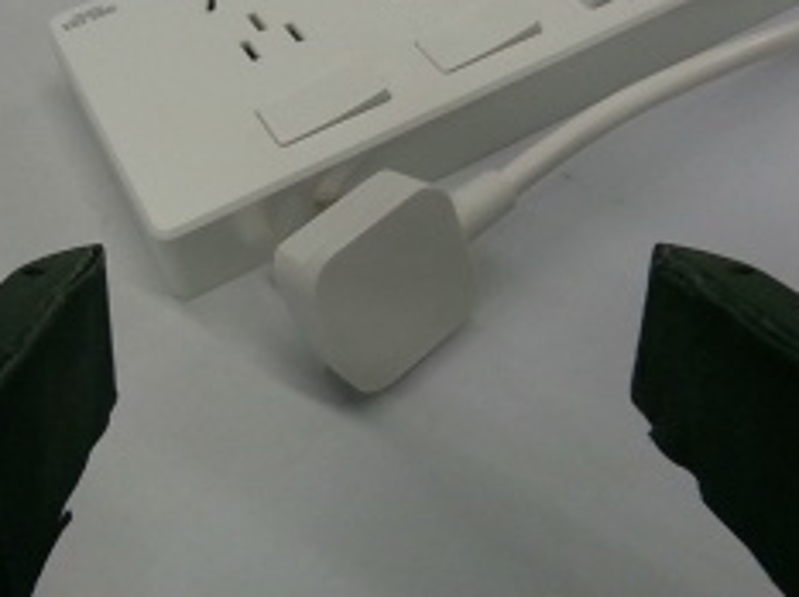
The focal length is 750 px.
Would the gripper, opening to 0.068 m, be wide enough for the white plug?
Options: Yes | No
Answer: Yes
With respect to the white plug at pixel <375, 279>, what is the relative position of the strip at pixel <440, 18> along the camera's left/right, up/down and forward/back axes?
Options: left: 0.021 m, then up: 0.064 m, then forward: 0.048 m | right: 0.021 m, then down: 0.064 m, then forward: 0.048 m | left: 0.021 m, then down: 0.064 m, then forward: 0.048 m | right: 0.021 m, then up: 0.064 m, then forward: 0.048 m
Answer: right: 0.021 m, then up: 0.064 m, then forward: 0.048 m
